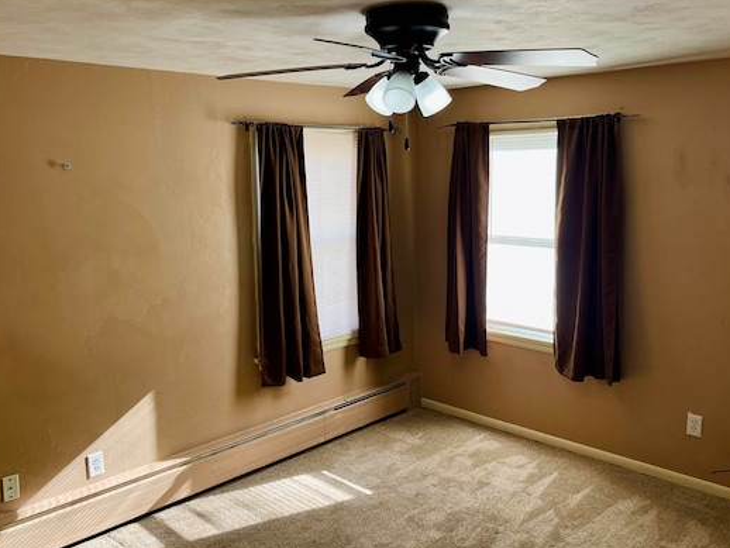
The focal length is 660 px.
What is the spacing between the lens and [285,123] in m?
3.95

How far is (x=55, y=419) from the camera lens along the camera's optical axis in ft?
10.5

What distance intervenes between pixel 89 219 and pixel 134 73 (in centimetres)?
77

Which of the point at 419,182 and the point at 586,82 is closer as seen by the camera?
the point at 586,82

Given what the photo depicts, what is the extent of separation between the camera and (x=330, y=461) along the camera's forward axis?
13.5 feet

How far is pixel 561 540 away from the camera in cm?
322

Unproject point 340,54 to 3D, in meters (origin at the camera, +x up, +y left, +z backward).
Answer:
(1.00, 0.11, -3.00)

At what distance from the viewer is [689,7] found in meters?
2.19

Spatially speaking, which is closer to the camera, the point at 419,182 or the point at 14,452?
the point at 14,452

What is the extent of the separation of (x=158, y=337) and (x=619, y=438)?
2.75m

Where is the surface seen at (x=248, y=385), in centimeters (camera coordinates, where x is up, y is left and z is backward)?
(-67, 70, -400)

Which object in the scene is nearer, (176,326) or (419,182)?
(176,326)

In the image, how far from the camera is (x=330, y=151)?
425 centimetres

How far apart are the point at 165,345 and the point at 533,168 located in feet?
8.11

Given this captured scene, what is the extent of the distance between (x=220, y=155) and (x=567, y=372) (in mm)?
2430

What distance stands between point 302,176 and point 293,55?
1.09 meters

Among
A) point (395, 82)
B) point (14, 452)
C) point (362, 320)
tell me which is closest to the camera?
point (395, 82)

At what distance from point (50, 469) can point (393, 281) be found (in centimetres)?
240

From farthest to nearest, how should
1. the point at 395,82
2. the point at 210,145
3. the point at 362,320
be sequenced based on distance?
the point at 362,320 → the point at 210,145 → the point at 395,82

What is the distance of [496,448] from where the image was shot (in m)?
4.26

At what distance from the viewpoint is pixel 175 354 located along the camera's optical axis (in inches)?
143

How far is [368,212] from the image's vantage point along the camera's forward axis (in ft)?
14.3

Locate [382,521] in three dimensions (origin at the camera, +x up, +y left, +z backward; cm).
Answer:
(-127, -9, -342)
